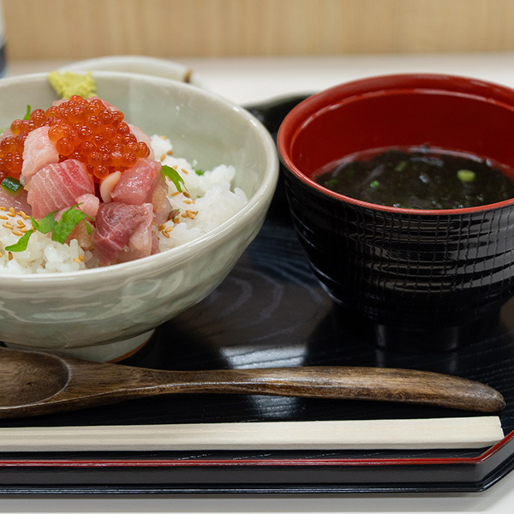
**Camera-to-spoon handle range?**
The spoon handle sits about 400 millimeters away.

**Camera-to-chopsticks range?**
The chopsticks sit about 389 millimeters away.

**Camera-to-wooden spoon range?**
The wooden spoon sits about 402 millimeters away.

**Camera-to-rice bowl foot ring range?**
The rice bowl foot ring sits about 422 millimeters away.

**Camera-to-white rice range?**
The white rice sits about 400 millimeters away.

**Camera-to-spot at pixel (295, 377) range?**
The spot at pixel (295, 377) sits about 403 millimeters away.

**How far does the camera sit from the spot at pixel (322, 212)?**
Its depth is about 408 millimeters.

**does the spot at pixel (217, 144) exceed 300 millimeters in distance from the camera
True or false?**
True

